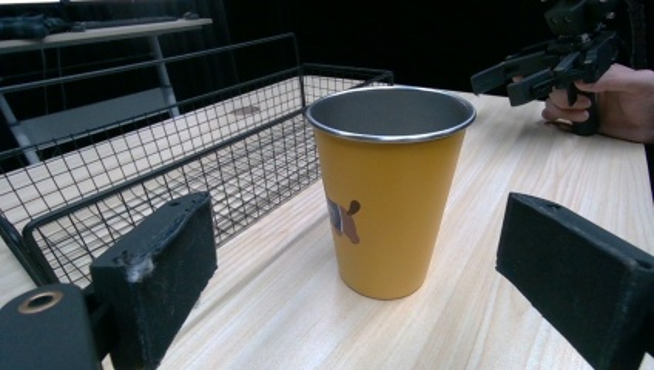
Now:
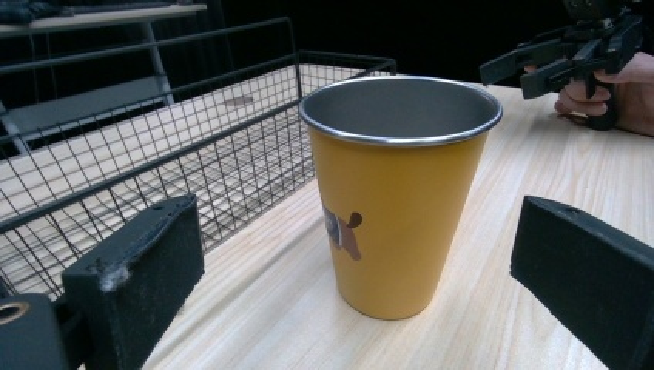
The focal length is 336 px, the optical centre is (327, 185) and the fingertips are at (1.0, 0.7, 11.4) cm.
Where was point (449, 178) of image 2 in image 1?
[433, 169]
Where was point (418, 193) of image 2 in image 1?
[407, 182]
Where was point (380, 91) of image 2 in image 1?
[375, 99]
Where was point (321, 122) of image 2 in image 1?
[325, 124]
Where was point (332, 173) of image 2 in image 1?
[334, 167]
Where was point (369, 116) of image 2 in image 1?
[366, 119]
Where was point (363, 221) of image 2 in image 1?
[361, 208]
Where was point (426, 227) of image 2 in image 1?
[414, 212]
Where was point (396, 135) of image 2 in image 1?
[388, 133]
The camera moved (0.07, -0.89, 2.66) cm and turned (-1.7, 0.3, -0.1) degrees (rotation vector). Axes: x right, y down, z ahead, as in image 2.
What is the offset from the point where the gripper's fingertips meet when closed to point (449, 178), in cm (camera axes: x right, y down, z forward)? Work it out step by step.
In image 1: (433, 169)
Lens distortion: small
With the camera's turn undone = (433, 169) rotated by (1.7, -0.3, 0.1) degrees = (431, 159)
Shift in y = 159 - 178 = -19 px
Pixels from centre = 159 - 185 = -26 px
Depth = (focal length * move down - pixels from centre * move ahead) / shift = (336 * (-0.89) - (-26) * 2.66) / (-19) = (-299.04 - (-69.16)) / (-19) = -229.88 / (-19) = 12.1 cm
Right of the camera = (x - centre x) * depth / focal length = (449 - 327) * 12.1 / 336 = 4.4 cm
Down from the camera = (y - centre y) * depth / focal length = (178 - 185) * 12.1 / 336 = -0.3 cm
Offset = (right, down, depth) - fingertips = (4.4, -0.3, 12.1) - (1.0, 0.7, 11.4) = (3.4, -1.0, 0.7) cm
Between the fingers? maybe
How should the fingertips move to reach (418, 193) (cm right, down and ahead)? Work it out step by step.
In image 1: (407, 182)
Lens distortion: small
With the camera's turn undone = (407, 182) rotated by (1.7, -0.3, 0.1) degrees = (405, 172)
Shift in y = 172 - 193 = -21 px
Pixels from centre = 172 - 185 = -13 px
Depth = (focal length * move down - pixels from centre * move ahead) / shift = (336 * (-0.89) - (-13) * 2.66) / (-21) = (-299.04 - (-34.58)) / (-21) = -264.46 / (-21) = 12.6 cm
Right of the camera = (x - centre x) * depth / focal length = (418 - 327) * 12.6 / 336 = 3.4 cm
Down from the camera = (y - centre y) * depth / focal length = (193 - 185) * 12.6 / 336 = 0.3 cm
Offset = (right, down, depth) - fingertips = (3.4, 0.3, 12.6) - (1.0, 0.7, 11.4) = (2.4, -0.4, 1.2) cm
Between the fingers? maybe
